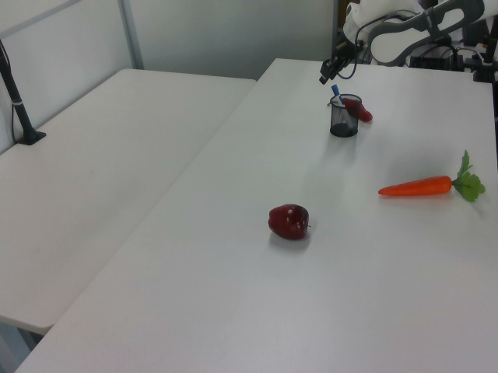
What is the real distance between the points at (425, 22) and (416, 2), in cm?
13.0
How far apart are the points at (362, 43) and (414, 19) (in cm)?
19.1
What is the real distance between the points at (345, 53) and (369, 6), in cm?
15.1
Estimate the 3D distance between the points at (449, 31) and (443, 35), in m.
0.01
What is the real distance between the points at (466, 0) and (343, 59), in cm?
38.9
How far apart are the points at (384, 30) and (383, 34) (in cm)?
0.9
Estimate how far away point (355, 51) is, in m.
1.23
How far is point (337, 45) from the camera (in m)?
1.25
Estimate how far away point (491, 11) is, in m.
0.94
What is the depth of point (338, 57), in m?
1.26
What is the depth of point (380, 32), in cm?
105.6
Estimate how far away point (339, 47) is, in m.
1.24
